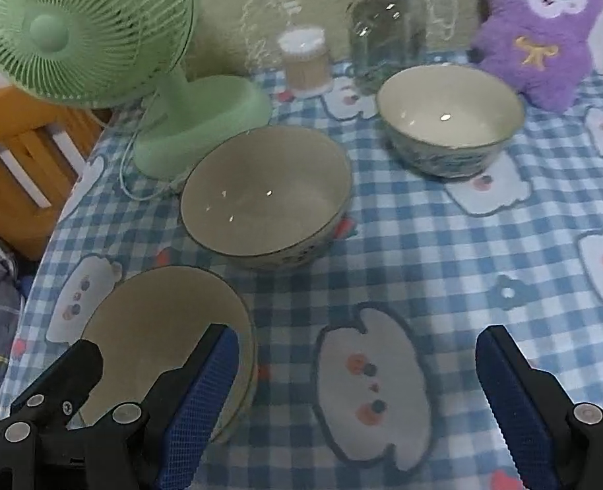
So how far away from us is the spot at pixel (33, 120) in this picture? Give it in millimeters. Just the number.
Answer:
519
Out of the spot at pixel (143, 228) and the spot at pixel (359, 428), which one is the farther away?
Answer:
spot at pixel (143, 228)
Is the spot at pixel (298, 426) nearer the camera than the spot at pixel (346, 258), or is it the reverse?
Answer:
spot at pixel (298, 426)
Distance from camera to the spot at pixel (84, 200): does it exceed 800 mm? True or false?
Answer:
false
What distance separates the spot at pixel (536, 413) from the camera? Give it in millimeters. Just the number.
Answer:
72
